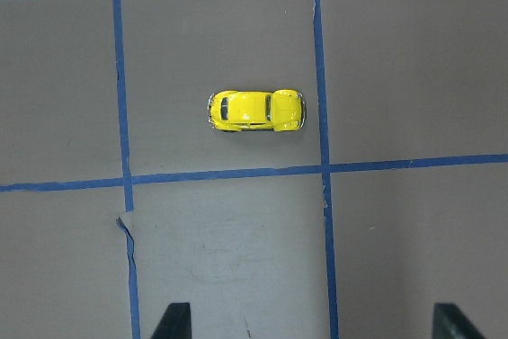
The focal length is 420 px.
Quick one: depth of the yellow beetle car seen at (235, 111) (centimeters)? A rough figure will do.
Its depth is about 47 cm.
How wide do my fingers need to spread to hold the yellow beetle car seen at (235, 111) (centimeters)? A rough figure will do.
About 4 cm.
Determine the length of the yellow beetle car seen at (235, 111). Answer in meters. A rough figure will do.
Probably 0.11 m.
